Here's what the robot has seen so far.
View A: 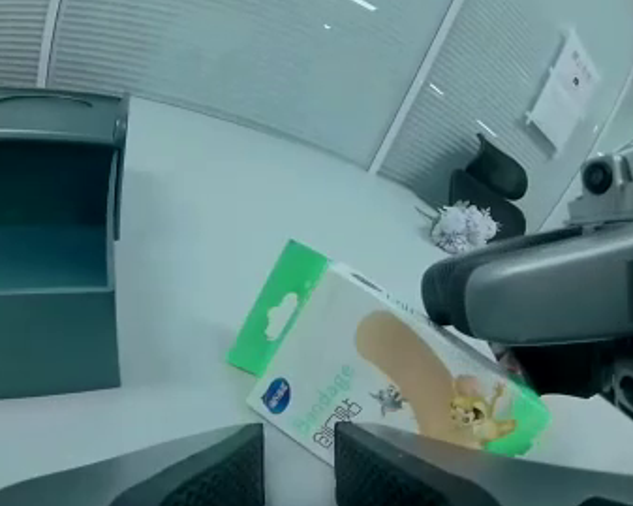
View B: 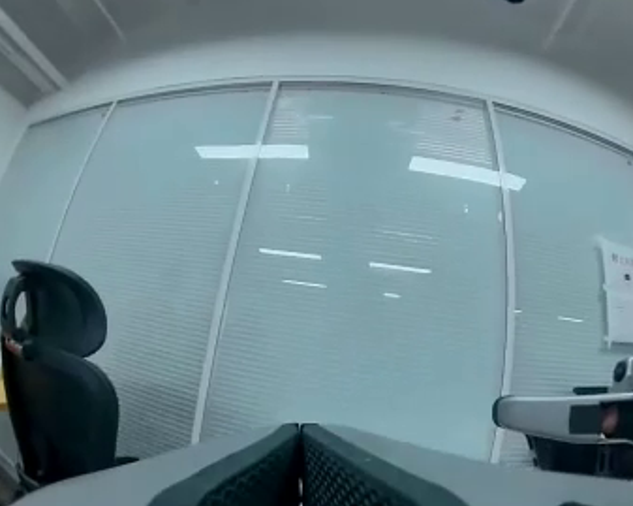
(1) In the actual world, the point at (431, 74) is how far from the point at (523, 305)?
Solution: 134.4 centimeters.
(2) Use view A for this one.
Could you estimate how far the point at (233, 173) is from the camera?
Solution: 40.4 centimeters.
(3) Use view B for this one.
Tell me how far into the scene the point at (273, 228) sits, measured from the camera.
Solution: 120.1 centimeters.
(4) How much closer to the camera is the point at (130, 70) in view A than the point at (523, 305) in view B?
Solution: 36.0 centimeters.
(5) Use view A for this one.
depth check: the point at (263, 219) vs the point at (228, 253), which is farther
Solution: The point at (263, 219).
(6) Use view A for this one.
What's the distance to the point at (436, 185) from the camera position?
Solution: 120.8 centimeters.
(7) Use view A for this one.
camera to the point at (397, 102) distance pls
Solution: 96.6 centimeters.
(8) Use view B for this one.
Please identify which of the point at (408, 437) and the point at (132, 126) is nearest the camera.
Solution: The point at (408, 437).
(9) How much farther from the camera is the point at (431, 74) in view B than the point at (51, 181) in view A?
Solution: 136.4 centimeters.
